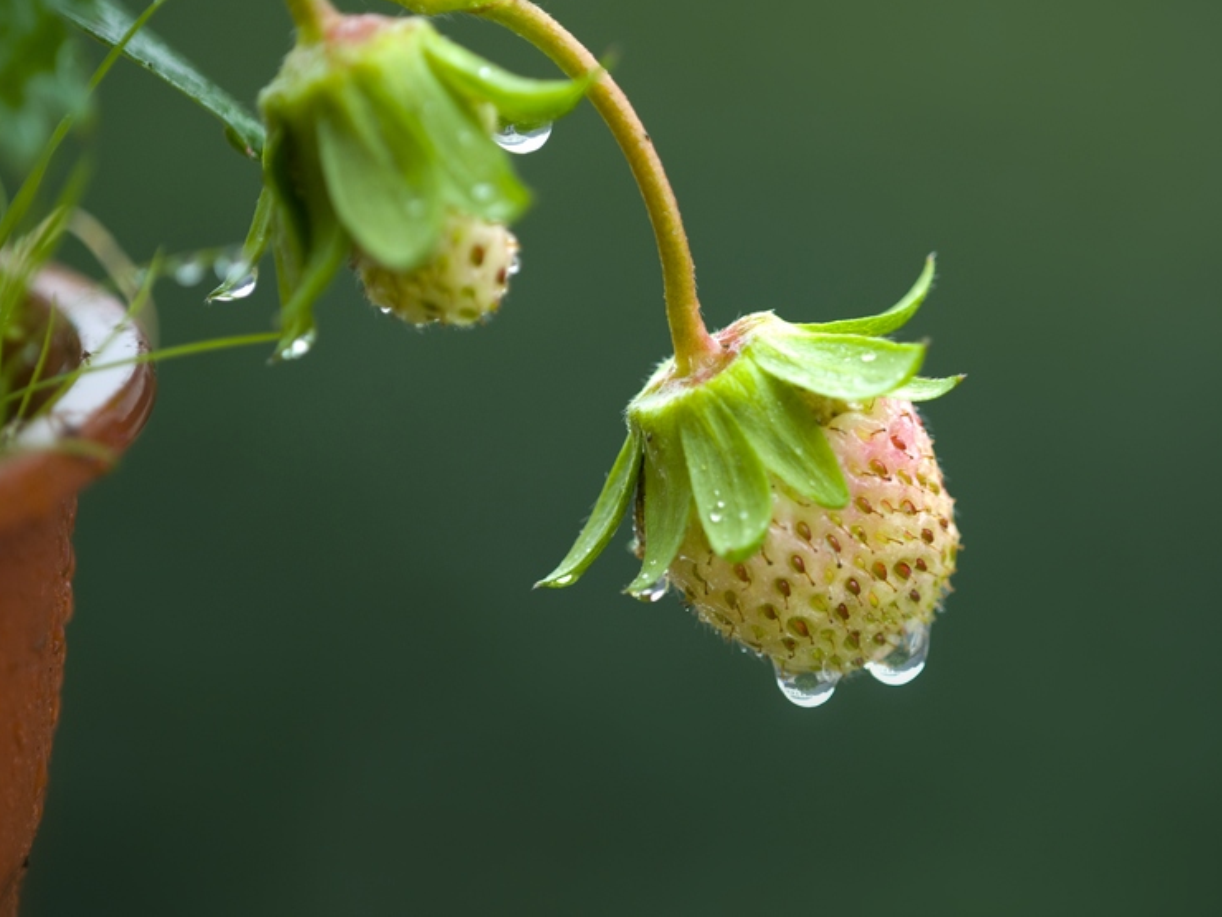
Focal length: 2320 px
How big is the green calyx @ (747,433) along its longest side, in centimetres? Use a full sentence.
The actual length of the green calyx @ (747,433) is close to 3.4 centimeters.

